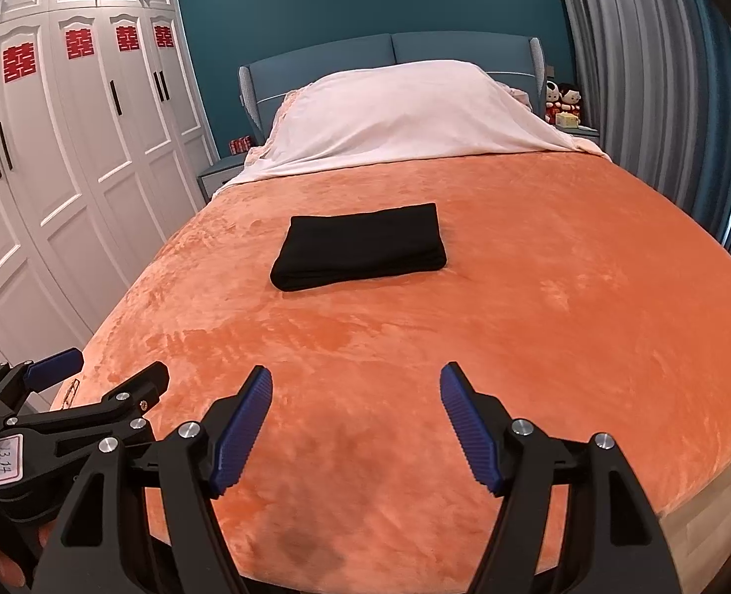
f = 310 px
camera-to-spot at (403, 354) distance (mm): 385
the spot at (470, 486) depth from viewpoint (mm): 239
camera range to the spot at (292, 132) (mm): 1203
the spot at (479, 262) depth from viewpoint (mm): 502
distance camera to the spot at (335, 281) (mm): 518
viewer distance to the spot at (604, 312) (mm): 362
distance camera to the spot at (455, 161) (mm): 945
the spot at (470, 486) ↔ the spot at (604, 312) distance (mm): 330
